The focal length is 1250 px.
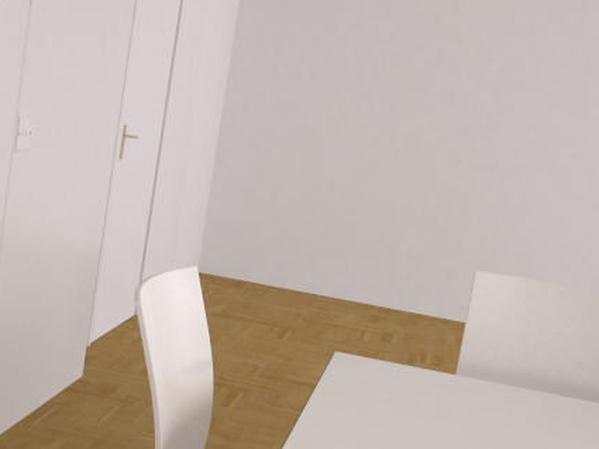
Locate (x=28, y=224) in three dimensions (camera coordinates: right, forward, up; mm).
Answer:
(-907, 4148, 0)

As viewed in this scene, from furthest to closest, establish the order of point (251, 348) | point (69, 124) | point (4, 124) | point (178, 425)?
point (251, 348), point (69, 124), point (4, 124), point (178, 425)

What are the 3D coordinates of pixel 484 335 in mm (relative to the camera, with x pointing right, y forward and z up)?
(497, 3396, -302)

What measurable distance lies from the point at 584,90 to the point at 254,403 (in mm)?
3452

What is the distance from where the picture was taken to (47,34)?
401 cm

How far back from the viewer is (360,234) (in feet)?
25.9

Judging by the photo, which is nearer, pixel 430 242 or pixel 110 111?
pixel 110 111

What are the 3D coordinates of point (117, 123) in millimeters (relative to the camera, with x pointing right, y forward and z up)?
(-730, 5001, 406)

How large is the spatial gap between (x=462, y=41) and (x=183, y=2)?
209 centimetres

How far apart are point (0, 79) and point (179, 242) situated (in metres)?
3.73

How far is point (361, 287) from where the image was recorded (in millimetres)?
7918

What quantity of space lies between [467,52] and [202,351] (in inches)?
209

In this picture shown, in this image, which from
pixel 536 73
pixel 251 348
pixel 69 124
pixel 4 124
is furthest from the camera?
pixel 536 73

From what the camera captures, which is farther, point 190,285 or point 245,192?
point 245,192

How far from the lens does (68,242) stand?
4.62 m

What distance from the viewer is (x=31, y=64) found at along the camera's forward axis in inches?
154

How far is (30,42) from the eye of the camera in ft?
12.7

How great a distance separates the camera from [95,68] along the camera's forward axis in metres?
4.58

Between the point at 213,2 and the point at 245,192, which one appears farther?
the point at 245,192

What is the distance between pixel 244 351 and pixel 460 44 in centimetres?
266

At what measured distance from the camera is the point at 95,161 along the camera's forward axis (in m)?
4.78

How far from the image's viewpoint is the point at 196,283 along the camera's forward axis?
2701 millimetres

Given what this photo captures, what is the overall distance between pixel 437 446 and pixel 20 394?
92.2 inches
